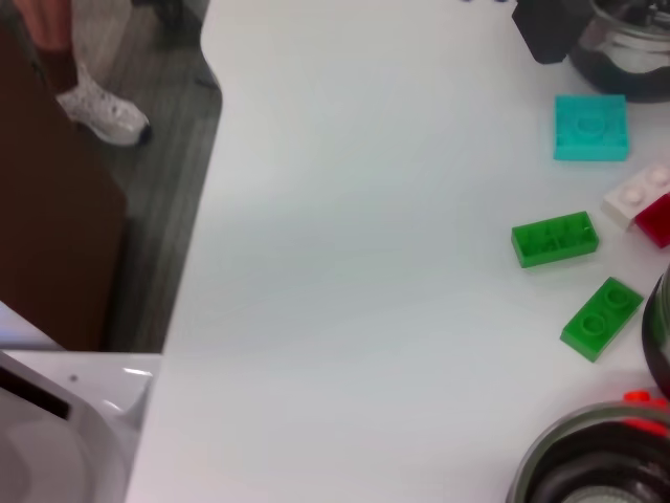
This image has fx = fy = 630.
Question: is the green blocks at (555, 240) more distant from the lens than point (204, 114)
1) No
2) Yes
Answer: 1

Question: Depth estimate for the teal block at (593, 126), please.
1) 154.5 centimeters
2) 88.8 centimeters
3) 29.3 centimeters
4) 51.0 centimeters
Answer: 3

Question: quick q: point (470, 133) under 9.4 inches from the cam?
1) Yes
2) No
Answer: 2

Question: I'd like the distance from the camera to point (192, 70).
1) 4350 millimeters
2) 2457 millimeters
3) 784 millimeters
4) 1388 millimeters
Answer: 4

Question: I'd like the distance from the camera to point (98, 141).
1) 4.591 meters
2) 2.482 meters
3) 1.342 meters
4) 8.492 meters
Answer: 3

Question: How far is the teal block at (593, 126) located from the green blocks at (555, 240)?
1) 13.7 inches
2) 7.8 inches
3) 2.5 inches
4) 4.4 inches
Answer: 3

